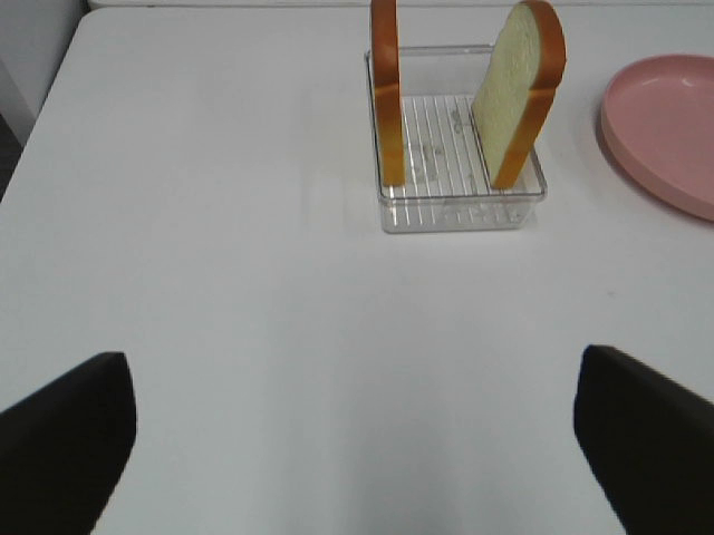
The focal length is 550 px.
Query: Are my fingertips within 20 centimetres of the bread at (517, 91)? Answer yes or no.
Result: No
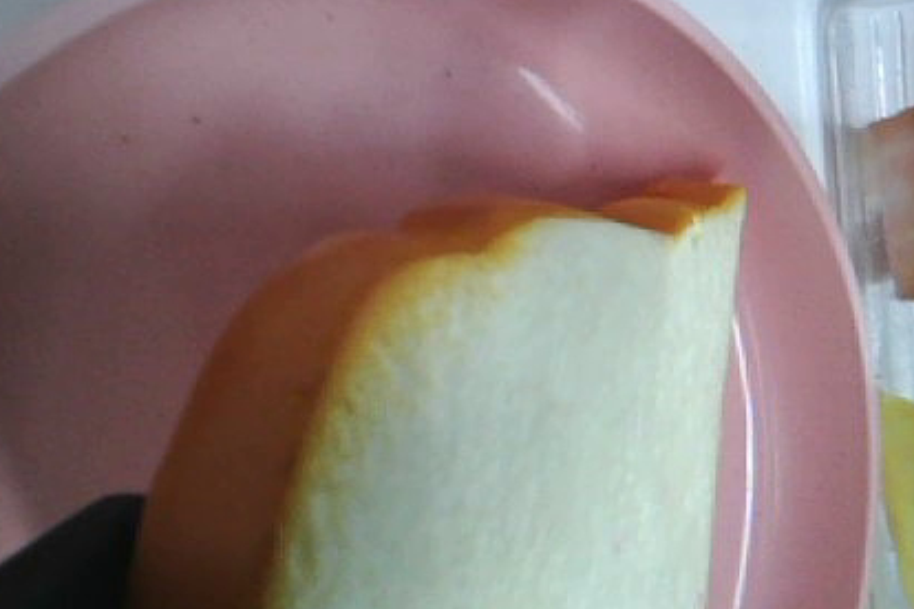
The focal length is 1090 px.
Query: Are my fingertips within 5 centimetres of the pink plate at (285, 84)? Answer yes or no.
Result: No
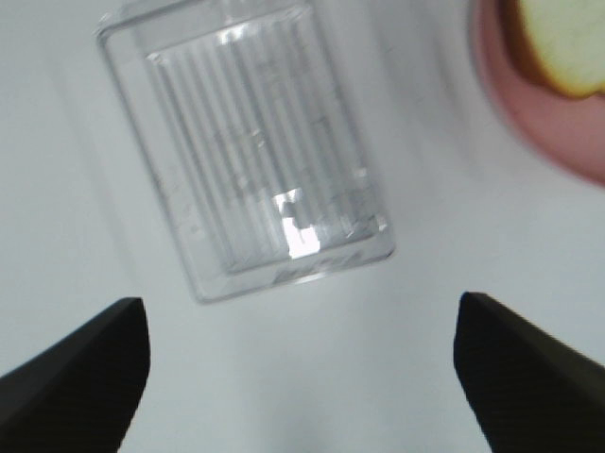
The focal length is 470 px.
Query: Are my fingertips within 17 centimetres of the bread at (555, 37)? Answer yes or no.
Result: No
